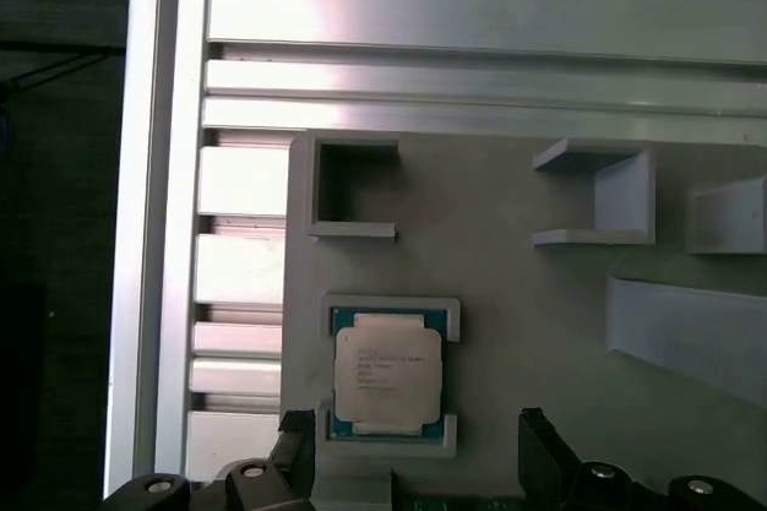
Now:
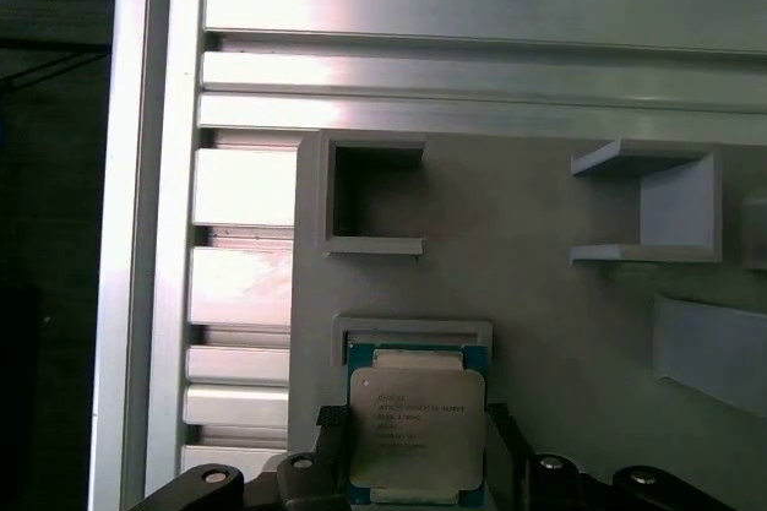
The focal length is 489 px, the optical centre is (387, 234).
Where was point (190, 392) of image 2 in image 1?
[196, 364]
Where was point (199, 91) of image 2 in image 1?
[203, 95]
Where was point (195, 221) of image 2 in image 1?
[200, 211]
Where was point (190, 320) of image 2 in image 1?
[196, 299]
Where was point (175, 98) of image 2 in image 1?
[182, 102]
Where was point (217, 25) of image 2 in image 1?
[220, 36]
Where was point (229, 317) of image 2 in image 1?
[231, 297]
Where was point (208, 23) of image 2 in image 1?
[212, 35]
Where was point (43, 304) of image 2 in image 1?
[48, 300]
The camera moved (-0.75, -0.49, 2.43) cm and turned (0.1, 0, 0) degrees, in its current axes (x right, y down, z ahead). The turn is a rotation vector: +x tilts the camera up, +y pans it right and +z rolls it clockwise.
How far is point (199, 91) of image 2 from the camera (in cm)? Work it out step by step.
In image 1: (203, 95)
Lens distortion: small
Without the rotation = (203, 95) rotated by (-0.1, 0, 0) degrees = (203, 96)
Disparity in y = 96 - 91 = 5 px, too small to triangulate
Estimated depth ≈ 19.9 cm
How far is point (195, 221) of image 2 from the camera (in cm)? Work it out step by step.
In image 1: (200, 211)
Lens distortion: small
Without the rotation = (200, 211) rotated by (-0.1, 0, 0) degrees = (200, 212)
Disparity in y = 212 - 221 = -9 px, too small to triangulate
Estimated depth ≈ 19.7 cm
